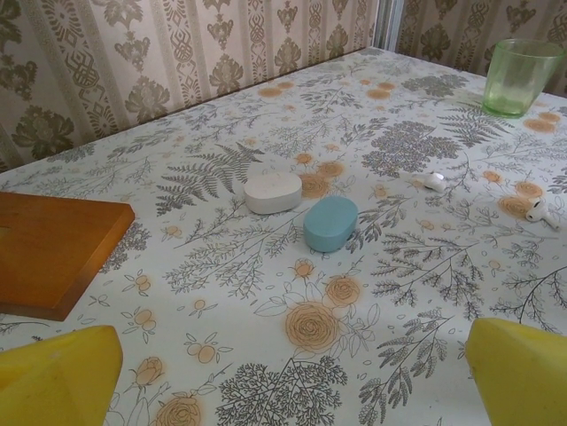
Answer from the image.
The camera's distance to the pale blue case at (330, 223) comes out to 306 millimetres.
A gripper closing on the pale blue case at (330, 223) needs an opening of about 44 millimetres.
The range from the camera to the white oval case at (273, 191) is 340 millimetres.
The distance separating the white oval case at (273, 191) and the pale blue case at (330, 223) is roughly 69 millimetres.
